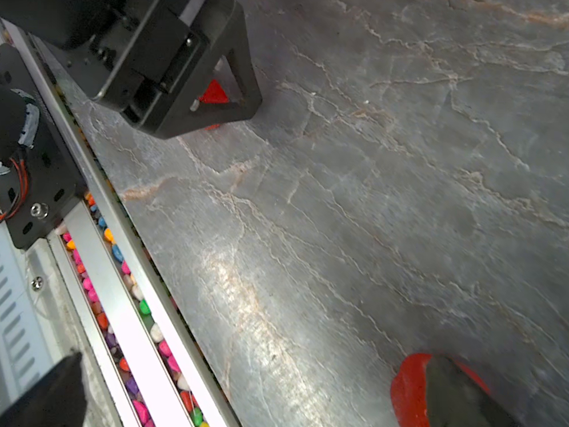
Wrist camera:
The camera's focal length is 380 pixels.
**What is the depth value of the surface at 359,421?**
About 20.6 cm.

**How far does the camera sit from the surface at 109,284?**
About 26.8 cm.

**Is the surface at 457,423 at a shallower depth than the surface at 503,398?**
Yep.

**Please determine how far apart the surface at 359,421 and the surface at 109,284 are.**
About 17.6 cm.

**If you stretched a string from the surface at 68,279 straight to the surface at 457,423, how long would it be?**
About 27.0 cm.

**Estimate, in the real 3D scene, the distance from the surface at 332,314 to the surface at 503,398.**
About 7.9 cm.

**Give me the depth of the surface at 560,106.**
About 20.0 cm.

